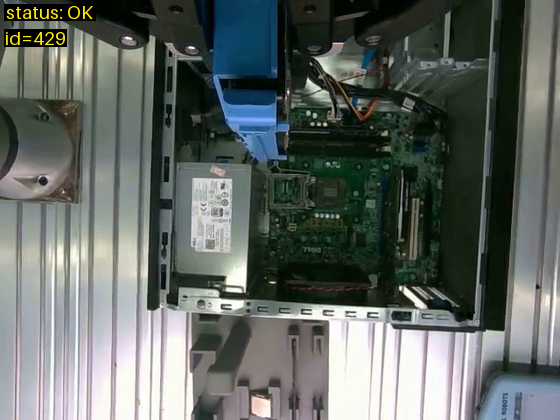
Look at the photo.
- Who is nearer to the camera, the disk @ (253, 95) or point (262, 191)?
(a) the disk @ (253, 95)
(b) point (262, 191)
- (a)
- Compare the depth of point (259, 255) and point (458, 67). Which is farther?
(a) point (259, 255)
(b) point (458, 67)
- (a)
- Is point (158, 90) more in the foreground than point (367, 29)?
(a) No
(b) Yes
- (a)
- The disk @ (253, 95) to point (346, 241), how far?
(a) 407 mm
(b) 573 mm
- (a)
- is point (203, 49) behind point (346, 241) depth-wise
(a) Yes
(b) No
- (b)
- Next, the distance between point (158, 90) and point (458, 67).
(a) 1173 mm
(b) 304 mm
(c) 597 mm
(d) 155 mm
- (b)
